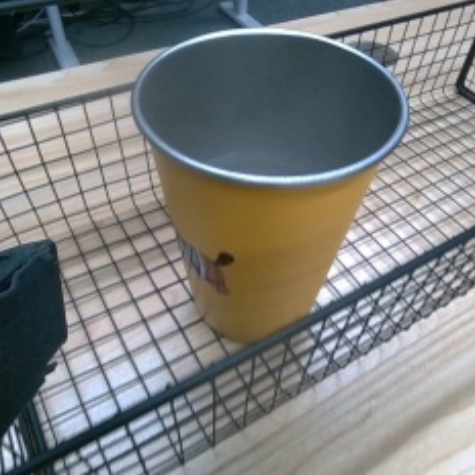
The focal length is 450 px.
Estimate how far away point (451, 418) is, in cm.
18.7
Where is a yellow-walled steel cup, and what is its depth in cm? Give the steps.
Pixel: (269, 111)
Opposite edges: (245, 31), (325, 276)
Apparent span = √((325 - 245)² + (276 - 31)²) = 258 px
Actual span ≈ 9.7 cm
Distance = focal length × actual span / apparent span = 450 × 9.7 / 258 = 16.9 cm
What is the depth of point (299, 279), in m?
0.160
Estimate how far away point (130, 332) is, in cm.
20.6
